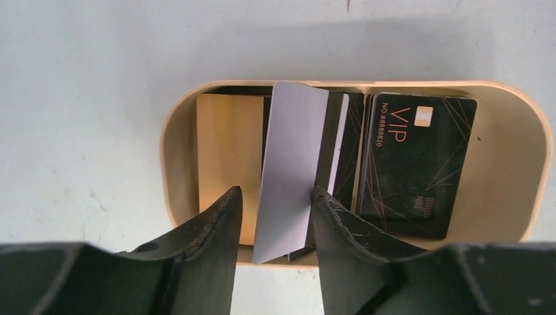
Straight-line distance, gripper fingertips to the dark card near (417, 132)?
8.6 centimetres
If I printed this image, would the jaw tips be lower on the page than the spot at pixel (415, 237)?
no
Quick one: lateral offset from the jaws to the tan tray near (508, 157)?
right 12.5 centimetres
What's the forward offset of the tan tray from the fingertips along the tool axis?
1.5 centimetres
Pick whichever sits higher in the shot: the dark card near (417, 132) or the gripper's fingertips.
the dark card near (417, 132)
